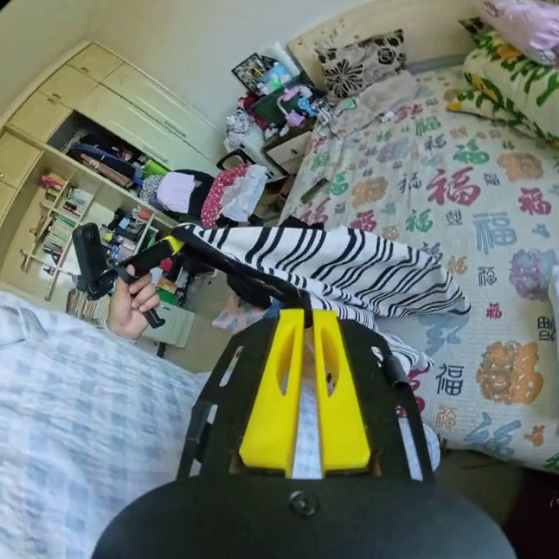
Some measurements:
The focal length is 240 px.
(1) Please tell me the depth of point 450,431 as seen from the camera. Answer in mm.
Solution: 515 mm
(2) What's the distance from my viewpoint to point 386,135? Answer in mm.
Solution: 1305 mm
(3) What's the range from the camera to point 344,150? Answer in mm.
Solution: 1502 mm
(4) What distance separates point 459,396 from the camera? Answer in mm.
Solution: 541 mm
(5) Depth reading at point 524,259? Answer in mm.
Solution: 551 mm
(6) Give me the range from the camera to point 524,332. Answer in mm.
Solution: 477 mm
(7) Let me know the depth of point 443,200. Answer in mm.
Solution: 863 mm
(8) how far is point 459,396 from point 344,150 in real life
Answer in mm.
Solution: 1551 mm
